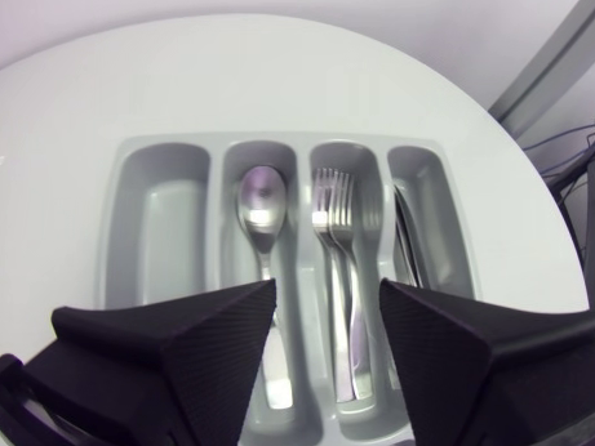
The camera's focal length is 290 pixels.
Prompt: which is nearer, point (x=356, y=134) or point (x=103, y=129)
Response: Point (x=356, y=134) sits closer.

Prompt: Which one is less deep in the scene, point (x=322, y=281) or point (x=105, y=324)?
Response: Point (x=105, y=324) sits closer.

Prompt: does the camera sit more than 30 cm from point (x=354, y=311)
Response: No.

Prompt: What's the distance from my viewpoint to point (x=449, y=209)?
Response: Looks like 22.8 cm.

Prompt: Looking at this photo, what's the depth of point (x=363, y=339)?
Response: I'd say 22.0 cm.

